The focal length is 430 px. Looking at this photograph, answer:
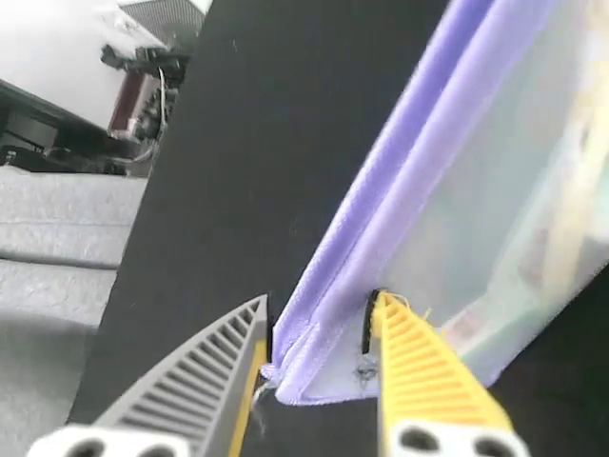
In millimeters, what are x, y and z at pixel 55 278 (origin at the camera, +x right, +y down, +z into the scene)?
(-266, 60, 484)

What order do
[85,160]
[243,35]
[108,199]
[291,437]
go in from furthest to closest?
[85,160], [108,199], [243,35], [291,437]

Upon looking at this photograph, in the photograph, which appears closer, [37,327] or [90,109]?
[37,327]

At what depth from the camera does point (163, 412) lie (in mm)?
87

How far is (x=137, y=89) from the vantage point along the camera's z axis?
5.582ft

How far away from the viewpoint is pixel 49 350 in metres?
0.49

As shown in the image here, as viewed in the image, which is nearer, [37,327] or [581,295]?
[581,295]

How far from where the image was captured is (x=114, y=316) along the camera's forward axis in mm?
403

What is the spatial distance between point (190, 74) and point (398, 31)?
208 mm

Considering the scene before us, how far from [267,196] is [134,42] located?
5.089 feet

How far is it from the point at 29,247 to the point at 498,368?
0.47 metres

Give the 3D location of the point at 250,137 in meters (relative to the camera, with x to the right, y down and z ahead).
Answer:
(-0.035, -0.071, 0.352)

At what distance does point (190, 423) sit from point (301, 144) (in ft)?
0.84

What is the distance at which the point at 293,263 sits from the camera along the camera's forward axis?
11.94 inches

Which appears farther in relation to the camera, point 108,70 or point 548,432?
point 108,70

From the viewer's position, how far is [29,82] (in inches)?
57.71

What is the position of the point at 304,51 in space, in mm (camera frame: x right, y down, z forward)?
(8, -135, 339)

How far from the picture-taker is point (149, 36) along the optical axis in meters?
1.57

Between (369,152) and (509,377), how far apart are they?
154 millimetres

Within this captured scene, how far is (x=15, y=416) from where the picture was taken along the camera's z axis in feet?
1.57

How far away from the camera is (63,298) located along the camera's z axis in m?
0.49

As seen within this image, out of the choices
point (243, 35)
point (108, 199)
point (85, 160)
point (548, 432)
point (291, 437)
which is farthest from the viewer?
point (85, 160)

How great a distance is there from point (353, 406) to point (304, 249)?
104mm
